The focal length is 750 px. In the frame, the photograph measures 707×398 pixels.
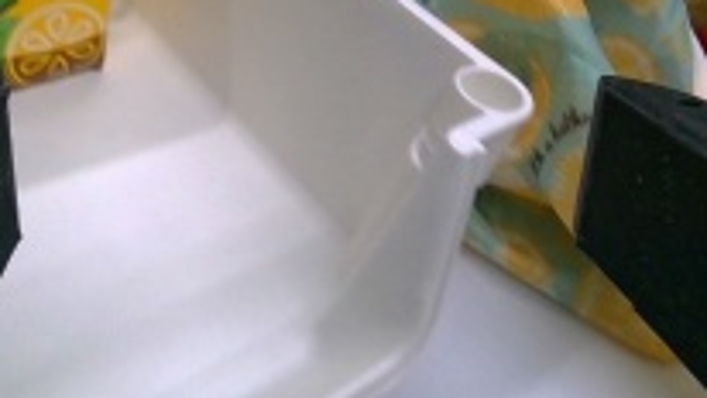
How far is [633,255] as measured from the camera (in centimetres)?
10.0

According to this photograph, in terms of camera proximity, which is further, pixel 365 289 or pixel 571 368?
pixel 571 368

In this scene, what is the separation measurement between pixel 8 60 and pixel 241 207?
0.090 metres

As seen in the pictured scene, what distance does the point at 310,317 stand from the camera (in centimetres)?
21.7

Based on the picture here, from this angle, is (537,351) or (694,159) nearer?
(694,159)

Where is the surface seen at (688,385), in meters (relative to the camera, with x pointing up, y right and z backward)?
(-0.055, 0.099, -0.248)

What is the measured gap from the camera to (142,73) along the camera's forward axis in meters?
0.265

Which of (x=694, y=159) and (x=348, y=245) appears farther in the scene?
(x=348, y=245)

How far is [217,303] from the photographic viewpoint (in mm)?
211

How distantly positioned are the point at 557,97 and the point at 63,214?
0.147 meters

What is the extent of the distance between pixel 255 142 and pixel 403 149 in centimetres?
6.6

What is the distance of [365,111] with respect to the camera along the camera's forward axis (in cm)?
21.6

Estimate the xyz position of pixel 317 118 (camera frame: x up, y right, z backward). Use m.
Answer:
(0.025, -0.012, -0.231)

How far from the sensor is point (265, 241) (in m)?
0.231

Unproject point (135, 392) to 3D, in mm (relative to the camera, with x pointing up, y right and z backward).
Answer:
(-49, -55, -187)

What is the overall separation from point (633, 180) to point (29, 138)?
19.1 centimetres

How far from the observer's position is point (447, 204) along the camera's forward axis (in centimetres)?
16.9

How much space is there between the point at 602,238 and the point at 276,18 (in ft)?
0.496

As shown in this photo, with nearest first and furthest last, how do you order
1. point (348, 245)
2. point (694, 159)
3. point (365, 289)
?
point (694, 159), point (365, 289), point (348, 245)

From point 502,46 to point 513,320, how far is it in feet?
0.277

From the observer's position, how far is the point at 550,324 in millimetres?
248

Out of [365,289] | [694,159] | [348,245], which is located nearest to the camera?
[694,159]

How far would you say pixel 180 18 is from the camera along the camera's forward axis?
0.266 metres
